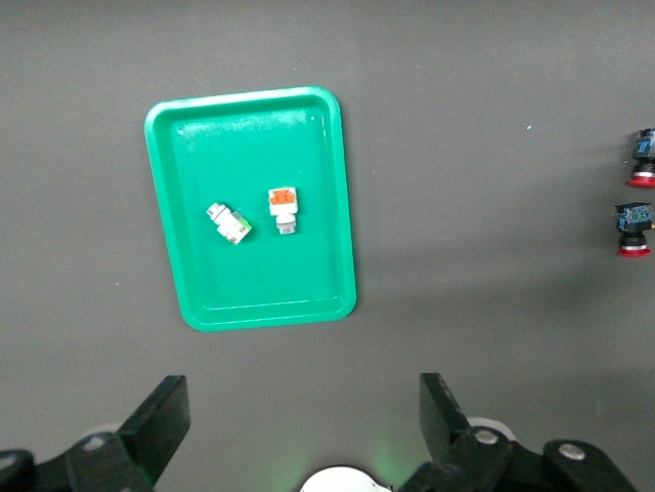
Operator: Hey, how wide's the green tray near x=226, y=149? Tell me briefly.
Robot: Maybe 0.263 m.
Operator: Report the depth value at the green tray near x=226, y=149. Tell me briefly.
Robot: Close to 0.561 m.
